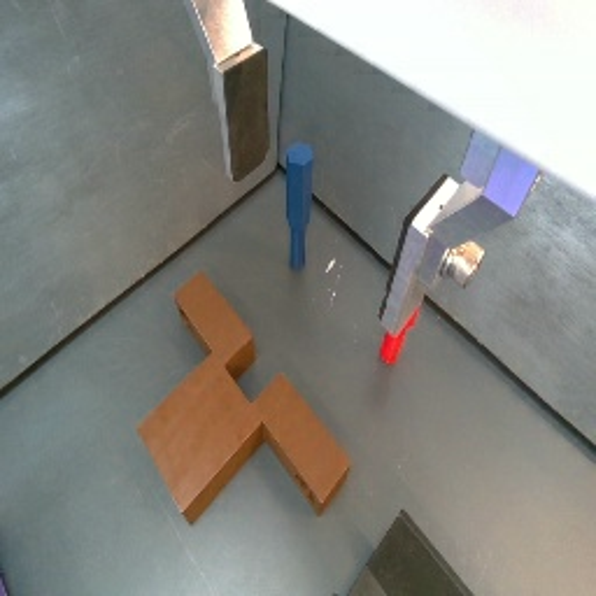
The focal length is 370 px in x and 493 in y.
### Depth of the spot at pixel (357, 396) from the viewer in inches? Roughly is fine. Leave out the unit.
12

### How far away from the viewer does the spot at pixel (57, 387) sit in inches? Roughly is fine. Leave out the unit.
12

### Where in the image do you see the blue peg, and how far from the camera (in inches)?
(299, 206), 12 inches

